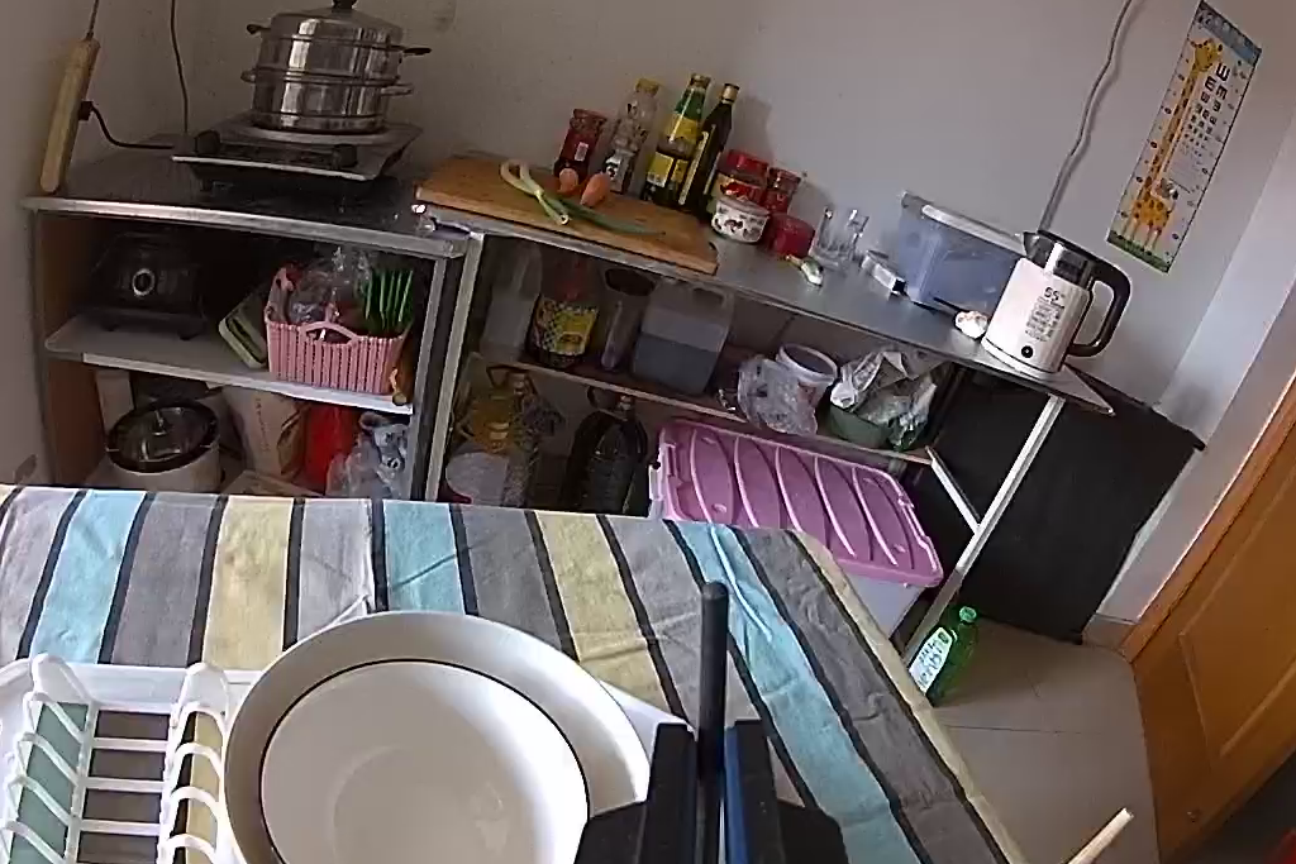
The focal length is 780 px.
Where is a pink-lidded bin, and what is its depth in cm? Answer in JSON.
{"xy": [719, 476], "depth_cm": 142.8}
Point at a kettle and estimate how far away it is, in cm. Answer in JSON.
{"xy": [1049, 292], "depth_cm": 114.8}
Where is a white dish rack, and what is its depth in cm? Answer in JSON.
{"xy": [100, 830], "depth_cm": 23.6}
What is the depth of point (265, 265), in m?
1.06
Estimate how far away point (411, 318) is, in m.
1.07
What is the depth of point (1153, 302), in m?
1.67
